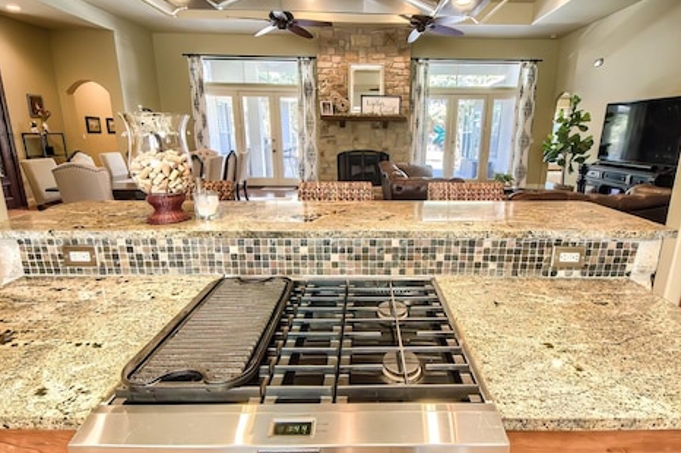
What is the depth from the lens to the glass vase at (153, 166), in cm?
118.8
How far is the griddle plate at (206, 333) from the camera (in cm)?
78.1
